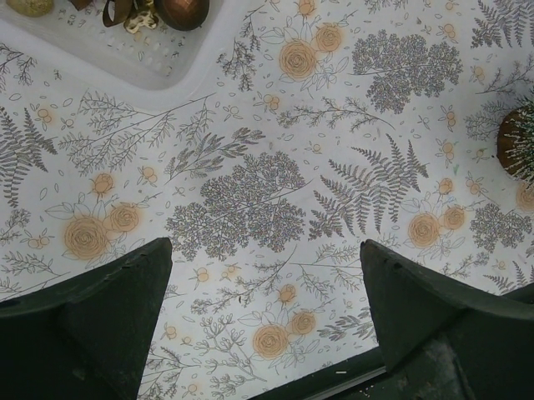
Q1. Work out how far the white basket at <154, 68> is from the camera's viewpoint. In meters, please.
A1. 0.315 m

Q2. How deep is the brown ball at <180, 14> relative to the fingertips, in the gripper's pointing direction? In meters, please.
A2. 0.218 m

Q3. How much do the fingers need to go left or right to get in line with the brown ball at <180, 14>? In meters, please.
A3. 0.074 m to the left

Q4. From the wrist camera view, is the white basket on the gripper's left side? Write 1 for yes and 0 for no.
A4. 1

